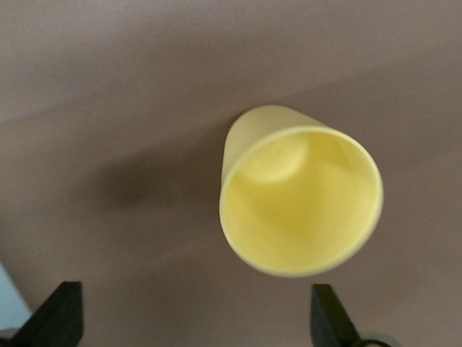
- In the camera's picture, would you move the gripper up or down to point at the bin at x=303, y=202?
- Up.
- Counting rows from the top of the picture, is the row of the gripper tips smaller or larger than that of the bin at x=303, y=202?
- Larger.
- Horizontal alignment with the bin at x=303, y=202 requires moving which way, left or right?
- Right.
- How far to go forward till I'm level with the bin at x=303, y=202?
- ~8.1 centimetres.
